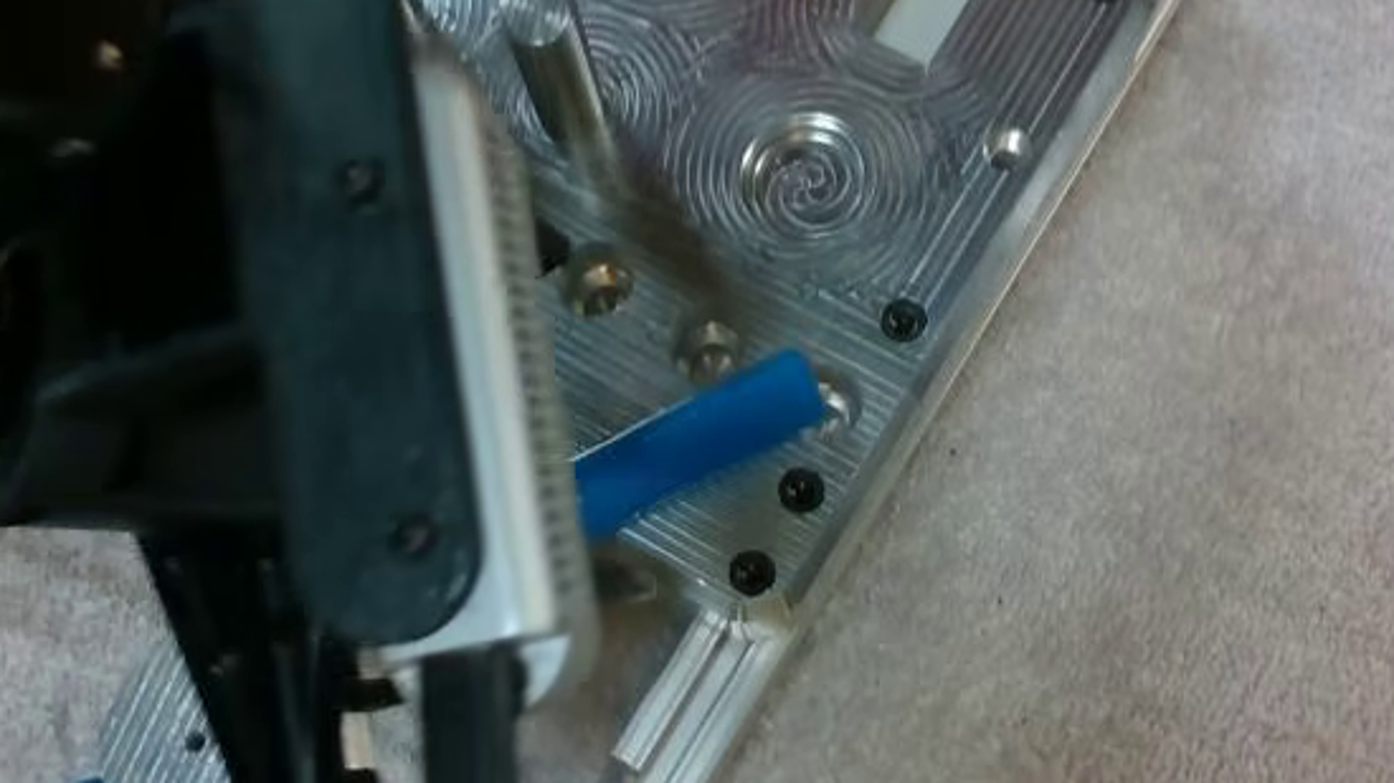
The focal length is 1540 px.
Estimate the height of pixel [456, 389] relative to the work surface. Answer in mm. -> 221
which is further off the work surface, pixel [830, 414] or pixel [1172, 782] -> pixel [830, 414]
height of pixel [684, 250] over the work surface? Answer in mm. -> 57
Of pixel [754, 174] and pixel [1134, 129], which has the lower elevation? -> pixel [1134, 129]
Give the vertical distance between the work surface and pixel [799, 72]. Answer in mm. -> 57
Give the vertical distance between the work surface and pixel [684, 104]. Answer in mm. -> 57
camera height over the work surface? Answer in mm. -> 398
